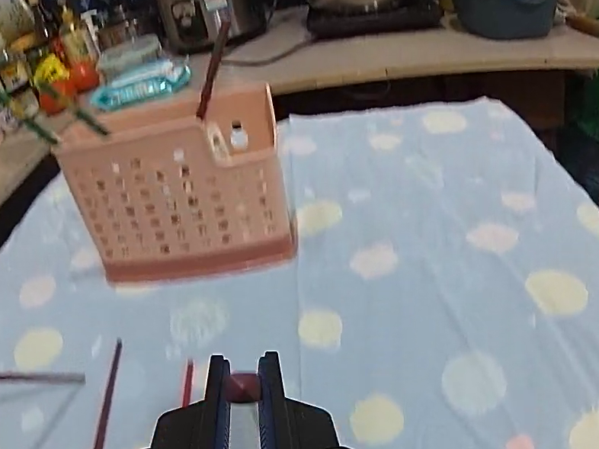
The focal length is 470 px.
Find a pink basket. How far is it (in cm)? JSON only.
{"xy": [177, 197], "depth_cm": 38.9}
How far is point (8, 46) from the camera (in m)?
1.029
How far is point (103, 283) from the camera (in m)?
0.458
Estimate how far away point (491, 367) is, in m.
0.284
